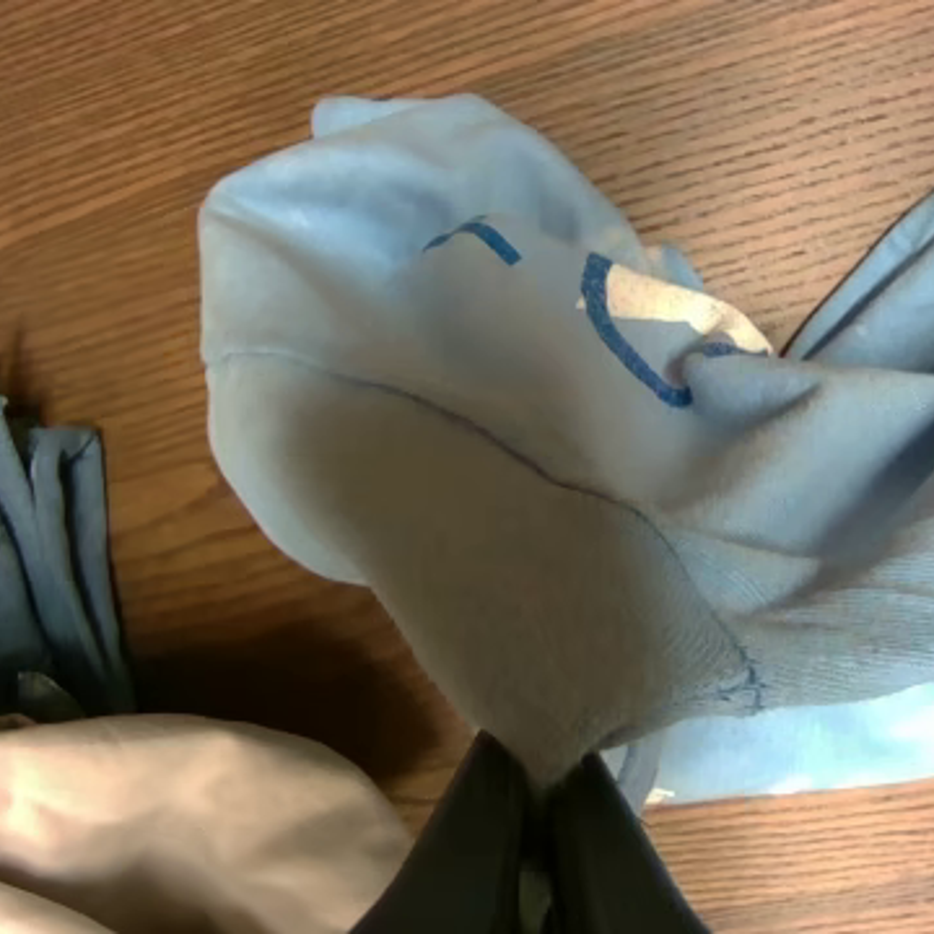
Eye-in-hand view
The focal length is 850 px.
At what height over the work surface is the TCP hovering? 176 mm
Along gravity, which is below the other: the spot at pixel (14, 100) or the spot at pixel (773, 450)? the spot at pixel (14, 100)
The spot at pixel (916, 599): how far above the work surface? 38 mm
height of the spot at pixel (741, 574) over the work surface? 28 mm
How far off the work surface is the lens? 262 mm
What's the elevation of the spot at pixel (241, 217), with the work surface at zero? 33 mm
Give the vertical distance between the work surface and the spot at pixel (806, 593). 29 mm
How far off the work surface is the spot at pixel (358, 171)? 29 mm
